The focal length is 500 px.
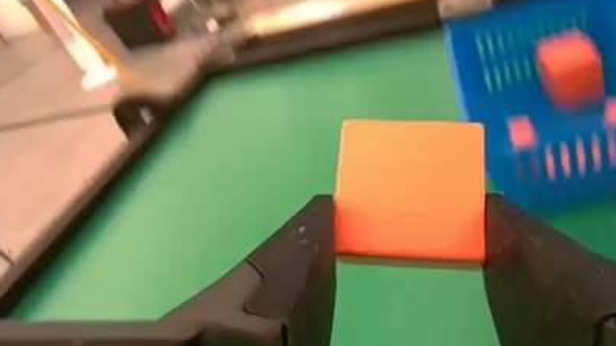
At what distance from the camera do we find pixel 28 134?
3576mm

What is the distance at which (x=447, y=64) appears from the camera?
1.365 feet

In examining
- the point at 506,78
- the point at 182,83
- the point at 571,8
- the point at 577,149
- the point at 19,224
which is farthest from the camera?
the point at 19,224

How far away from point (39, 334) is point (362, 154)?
3.39 inches

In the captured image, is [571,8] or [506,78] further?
[506,78]

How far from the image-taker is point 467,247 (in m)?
0.107

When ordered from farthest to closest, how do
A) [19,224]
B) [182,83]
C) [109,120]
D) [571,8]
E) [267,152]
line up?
[109,120] → [19,224] → [182,83] → [267,152] → [571,8]

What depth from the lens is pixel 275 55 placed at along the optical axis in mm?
549

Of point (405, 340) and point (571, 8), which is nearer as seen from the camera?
point (405, 340)

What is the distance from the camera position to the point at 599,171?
23.2 cm

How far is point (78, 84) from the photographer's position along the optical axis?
404.9 cm

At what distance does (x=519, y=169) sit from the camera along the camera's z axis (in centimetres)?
23.5

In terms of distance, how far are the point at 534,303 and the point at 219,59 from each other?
55.7cm

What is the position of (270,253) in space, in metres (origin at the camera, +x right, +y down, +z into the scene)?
(-0.005, 0.012, 0.079)

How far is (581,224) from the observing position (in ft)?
0.800

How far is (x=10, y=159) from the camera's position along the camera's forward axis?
10.870 feet

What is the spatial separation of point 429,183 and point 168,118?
46.5 centimetres

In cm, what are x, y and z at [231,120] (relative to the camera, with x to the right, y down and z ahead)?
(-7.3, -5.2, 49.8)

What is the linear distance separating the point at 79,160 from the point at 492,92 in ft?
9.315

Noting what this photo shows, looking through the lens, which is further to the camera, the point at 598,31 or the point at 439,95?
the point at 439,95

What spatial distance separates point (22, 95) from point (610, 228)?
16.300 feet

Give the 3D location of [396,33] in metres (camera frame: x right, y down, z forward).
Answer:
(0.089, -0.139, 0.488)

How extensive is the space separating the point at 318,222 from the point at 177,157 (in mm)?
409
